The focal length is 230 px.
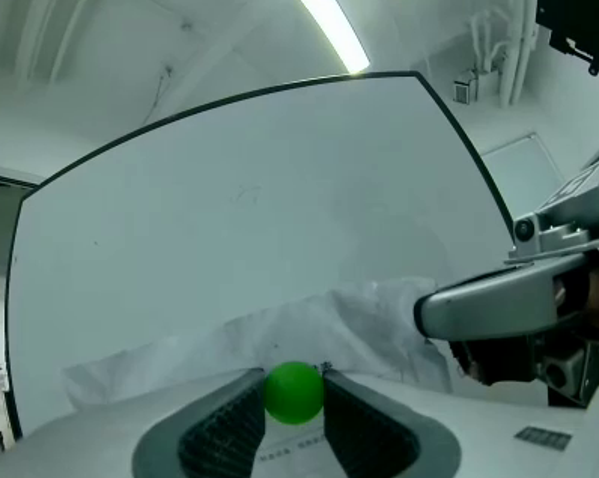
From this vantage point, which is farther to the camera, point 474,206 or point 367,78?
point 367,78

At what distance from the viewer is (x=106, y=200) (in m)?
0.385

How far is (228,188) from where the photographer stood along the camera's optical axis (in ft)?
1.218

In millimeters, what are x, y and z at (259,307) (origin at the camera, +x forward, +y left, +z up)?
(303, 56, -95)

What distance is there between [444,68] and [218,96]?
2661 mm

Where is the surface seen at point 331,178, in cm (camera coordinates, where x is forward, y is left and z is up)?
(36.8, -5.3, 10.0)

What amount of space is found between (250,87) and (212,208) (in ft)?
8.280

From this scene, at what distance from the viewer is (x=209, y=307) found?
306mm

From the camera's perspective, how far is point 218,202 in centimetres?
36.3

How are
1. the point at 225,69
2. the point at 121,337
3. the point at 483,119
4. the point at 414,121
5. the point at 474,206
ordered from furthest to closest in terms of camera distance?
the point at 483,119 > the point at 225,69 > the point at 414,121 > the point at 474,206 > the point at 121,337

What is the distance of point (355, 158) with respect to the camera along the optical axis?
0.380m

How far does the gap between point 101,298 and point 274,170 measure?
38.3 centimetres

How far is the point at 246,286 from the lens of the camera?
0.314m

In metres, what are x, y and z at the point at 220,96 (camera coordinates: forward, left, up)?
(2.243, 0.855, 1.586)

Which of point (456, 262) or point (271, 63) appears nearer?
point (456, 262)

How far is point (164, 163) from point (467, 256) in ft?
1.849

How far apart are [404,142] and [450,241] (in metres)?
0.200

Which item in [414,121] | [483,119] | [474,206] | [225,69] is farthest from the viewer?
[483,119]

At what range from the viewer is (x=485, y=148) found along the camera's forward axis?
2190 mm

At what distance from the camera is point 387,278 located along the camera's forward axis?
0.307m

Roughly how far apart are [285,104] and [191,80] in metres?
2.289

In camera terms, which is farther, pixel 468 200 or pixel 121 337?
pixel 468 200

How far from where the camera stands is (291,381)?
0.103 metres
